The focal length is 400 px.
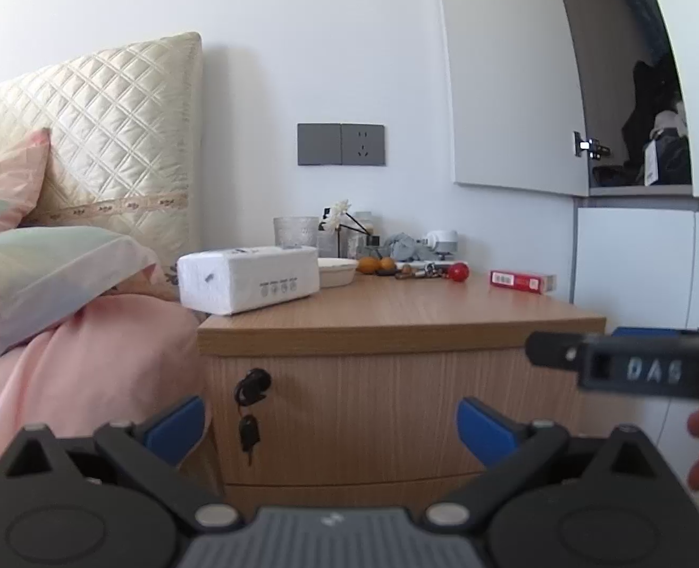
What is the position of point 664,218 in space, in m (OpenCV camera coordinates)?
(0.572, -0.129, 0.538)

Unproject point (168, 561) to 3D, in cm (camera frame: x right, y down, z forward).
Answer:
(-2.6, 4.0, 4.2)

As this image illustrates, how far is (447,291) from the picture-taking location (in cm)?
48.7

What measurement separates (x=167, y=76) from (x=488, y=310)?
0.639 metres

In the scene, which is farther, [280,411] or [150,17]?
[150,17]

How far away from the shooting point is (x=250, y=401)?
0.309 metres

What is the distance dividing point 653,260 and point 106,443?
810 mm

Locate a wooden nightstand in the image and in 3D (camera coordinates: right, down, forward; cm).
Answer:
[392,321], at (3.7, 3.2, 33.8)

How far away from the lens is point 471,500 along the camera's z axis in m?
0.060

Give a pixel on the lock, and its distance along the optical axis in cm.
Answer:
(251, 388), 31.0 cm

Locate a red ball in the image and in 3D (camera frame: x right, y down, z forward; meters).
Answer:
[459,272], at (0.162, -0.018, 0.569)

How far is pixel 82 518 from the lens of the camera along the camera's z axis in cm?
4.6

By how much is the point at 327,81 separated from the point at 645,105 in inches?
31.28

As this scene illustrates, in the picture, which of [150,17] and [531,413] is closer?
[531,413]

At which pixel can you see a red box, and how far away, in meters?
(522,280), 0.496 meters

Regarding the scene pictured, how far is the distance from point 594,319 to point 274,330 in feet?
1.031

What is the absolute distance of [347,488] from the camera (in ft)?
1.169

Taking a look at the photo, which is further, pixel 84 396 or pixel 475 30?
pixel 475 30

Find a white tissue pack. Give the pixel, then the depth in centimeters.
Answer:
[249,279], 36.6 centimeters

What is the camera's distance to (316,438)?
345 millimetres

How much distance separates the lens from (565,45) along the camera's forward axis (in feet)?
2.382

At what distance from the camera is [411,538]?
5.1cm

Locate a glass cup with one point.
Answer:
[296,231]
